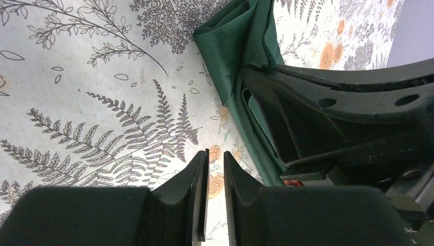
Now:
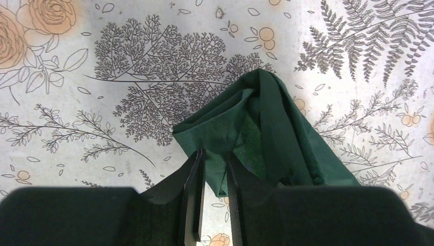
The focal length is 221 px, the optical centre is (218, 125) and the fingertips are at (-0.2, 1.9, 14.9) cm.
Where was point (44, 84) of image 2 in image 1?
out of view
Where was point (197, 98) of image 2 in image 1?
[208, 8]
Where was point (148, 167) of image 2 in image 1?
[161, 77]
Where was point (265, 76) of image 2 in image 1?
out of view
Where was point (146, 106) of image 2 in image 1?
[164, 6]
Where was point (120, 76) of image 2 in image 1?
out of view
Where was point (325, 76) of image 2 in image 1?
[283, 10]
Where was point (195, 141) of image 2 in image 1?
[217, 43]
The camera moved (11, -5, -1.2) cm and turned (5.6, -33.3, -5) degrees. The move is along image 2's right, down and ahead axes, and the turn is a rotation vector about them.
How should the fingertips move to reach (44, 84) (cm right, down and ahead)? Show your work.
Match in image 1: out of view, so can't triangulate
Depth by eye ≈ 14.6 cm
Right of the camera ≈ -11.7 cm
Down from the camera ≈ -2.7 cm
From the fingertips = (right, down, depth) - fingertips = (-11.7, -2.7, 14.6) - (-0.2, 1.9, 14.9) = (-11.5, -4.6, -0.3) cm
Would closing now pinch that exact spot? no
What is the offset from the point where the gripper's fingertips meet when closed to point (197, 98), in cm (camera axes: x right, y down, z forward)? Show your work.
Match in image 1: (208, 8)
Lens distortion: small
Without the rotation = (208, 8) rotated by (-5.6, 33.3, 5) degrees = (358, 23)
Shift in x = 358 - 197 = 161 px
Pixels from centre = 358 - 218 = 140 px
Depth = (focal length · move right - pixels from centre · move ahead) / shift = (221 · 11 - 140 · (-1.2)) / 161 = (2431 - (-168)) / 161 = 2599 / 161 = 16.1 cm
Right of the camera = (x - centre x) · depth / focal length = (197 - 218) · 16.1 / 221 = -1.5 cm
Down from the camera = (y - centre y) · depth / focal length = (98 - 125) · 16.1 / 221 = -2.0 cm
From the fingertips = (right, down, depth) - fingertips = (-1.5, -2.0, 16.1) - (-0.2, 1.9, 14.9) = (-1.3, -3.9, 1.2) cm
Would closing now pinch that exact spot? no
